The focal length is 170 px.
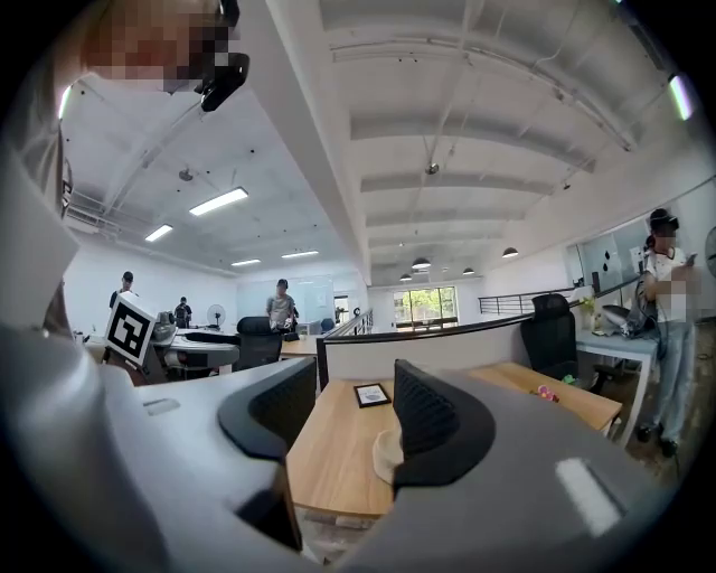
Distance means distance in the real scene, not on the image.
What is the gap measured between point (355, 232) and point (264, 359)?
188.3 centimetres

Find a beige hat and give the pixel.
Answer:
(383, 453)

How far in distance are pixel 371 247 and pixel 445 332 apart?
5.55 metres

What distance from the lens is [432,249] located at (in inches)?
254.49

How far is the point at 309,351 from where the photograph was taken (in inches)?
67.07

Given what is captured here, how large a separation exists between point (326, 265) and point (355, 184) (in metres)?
3.48

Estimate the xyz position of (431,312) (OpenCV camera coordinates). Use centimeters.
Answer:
(295.0, 125.3, 628.1)

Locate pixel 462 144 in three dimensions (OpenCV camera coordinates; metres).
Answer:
(1.918, -2.463, 2.256)

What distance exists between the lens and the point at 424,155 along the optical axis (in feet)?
8.54

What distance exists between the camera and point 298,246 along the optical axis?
19.757ft

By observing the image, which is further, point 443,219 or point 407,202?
point 443,219

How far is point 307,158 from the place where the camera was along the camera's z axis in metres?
0.94

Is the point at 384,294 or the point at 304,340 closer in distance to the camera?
the point at 304,340

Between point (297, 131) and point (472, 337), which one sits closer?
point (297, 131)

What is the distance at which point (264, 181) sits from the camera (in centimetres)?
289.4

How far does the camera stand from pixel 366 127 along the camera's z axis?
6.366 ft

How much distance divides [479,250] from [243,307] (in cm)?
982.1

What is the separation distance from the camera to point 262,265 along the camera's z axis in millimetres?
6086
